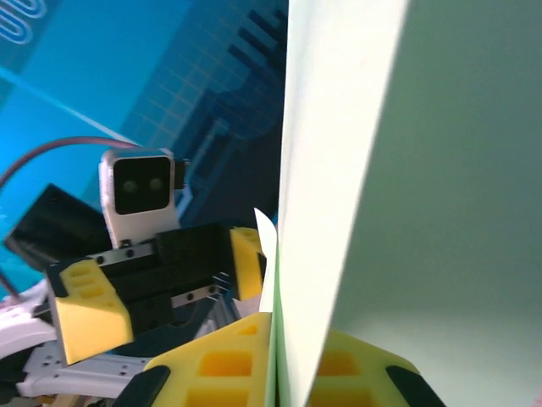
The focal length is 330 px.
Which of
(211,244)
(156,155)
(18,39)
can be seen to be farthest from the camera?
(18,39)

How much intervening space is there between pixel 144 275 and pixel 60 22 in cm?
64.1

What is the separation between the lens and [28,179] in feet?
2.144

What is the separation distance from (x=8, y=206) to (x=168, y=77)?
0.416 meters

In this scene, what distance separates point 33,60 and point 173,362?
786mm

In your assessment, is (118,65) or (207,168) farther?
(207,168)

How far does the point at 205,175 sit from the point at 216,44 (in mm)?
293

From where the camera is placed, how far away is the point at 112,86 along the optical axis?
0.685 metres

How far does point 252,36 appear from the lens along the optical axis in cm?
74.0

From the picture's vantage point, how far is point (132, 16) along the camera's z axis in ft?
2.175

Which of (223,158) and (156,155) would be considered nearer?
(156,155)

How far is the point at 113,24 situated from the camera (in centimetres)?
65.6

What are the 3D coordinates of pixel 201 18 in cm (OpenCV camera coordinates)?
(-15.1, -40.1, 70.0)

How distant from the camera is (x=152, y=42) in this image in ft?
2.251

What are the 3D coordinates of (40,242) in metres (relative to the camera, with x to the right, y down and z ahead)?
(-0.184, 0.028, 0.261)

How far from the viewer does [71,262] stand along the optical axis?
0.637ft

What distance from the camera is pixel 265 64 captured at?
765 millimetres
